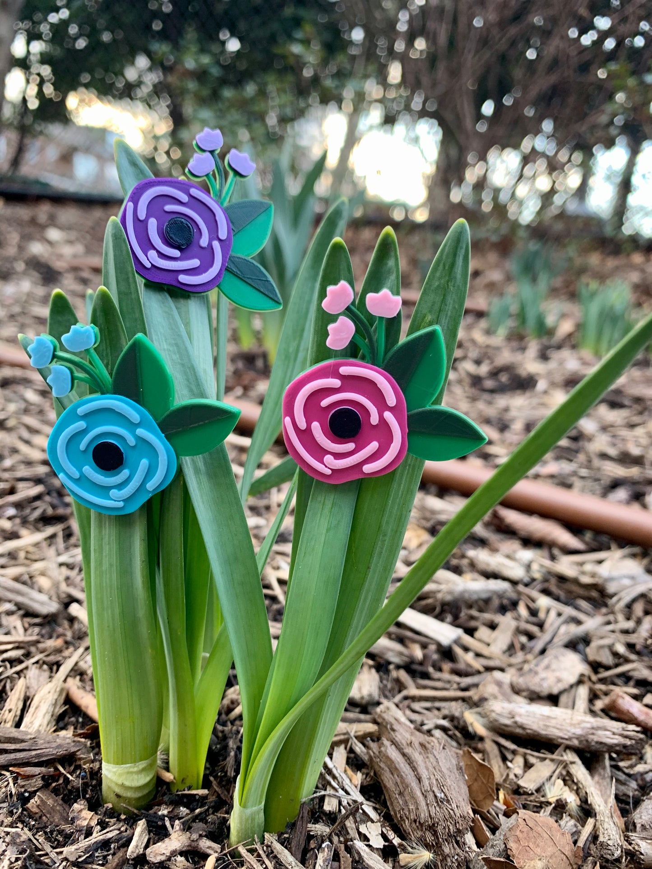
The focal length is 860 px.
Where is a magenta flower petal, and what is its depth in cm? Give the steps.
Location: (345, 421)
Endpoints: (284, 397), (407, 445)
Size in pixels = √((407 − 284)² + (445 − 397)²) = 132 px
Physical size ≈ 2.7 cm
Distance from the camera = focal length × physical size ÷ size in pixels = 860 × 2.7 ÷ 132 = 17.6 cm
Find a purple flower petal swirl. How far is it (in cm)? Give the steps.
Location: (177, 234)
Endpoints: (136, 184), (217, 283)
Size in pixels = √((217 − 136)² + (283 − 184)²) = 128 px
Physical size ≈ 2.8 cm
Distance from the camera = focal length × physical size ÷ size in pixels = 860 × 2.8 ÷ 128 = 18.8 cm
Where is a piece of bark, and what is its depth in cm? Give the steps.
Location: (600, 808)
Endpoints: (569, 748), (617, 858)
Size in pixels = √((617 − 569)² + (858 − 748)²) = 120 px
Physical size ≈ 3.1 cm
Distance from the camera = focal length × physical size ÷ size in pixels = 860 × 3.1 ÷ 120 = 22.2 cm
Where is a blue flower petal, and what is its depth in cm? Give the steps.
Location: (110, 454)
Endpoints: (58, 420), (164, 488)
Size in pixels = √((164 − 58)² + (488 − 420)²) = 126 px
Physical size ≈ 2.6 cm
Distance from the camera = focal length × physical size ÷ size in pixels = 860 × 2.6 ÷ 126 = 17.7 cm
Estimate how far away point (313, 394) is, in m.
0.174
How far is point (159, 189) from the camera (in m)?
0.188
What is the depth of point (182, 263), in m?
0.187
